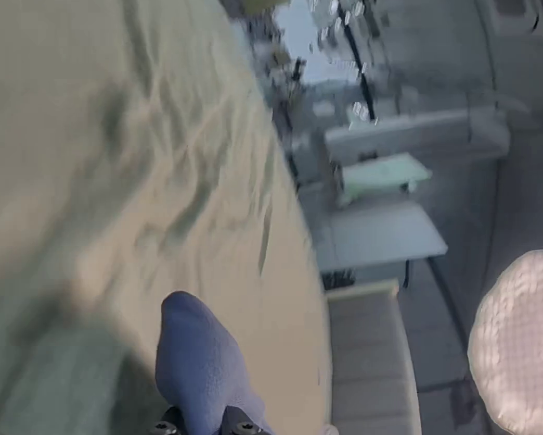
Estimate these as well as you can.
If you measured straight from pixel (351, 405) to pixel (391, 134) with a ruler, what would you get?
Answer:
That's roughly 605 centimeters.
In this picture, how far from the camera is pixel (305, 168)?
Answer:
Estimated at 620 centimeters.
Checking: how far is pixel (13, 246) from my camera right now?
Answer:
It's 11 centimeters away.
what's the real distance pixel (368, 245) to pixel (13, 246)
Answer:
Roughly 342 centimeters.
Pixel (391, 134) is how far from the camera?
Answer:
Somewhere near 598 centimeters.
Okay, pixel (111, 338) versus pixel (367, 203): which one's closer to the camera?
Answer:
It looks like pixel (111, 338) is nearer.
Depth check: which is nearer the camera, pixel (351, 405) or pixel (368, 245)?
Answer:
Going with pixel (351, 405).
What is the Euclidean distance between pixel (305, 168) and pixel (111, 338)?
Answer:
About 620 centimeters.
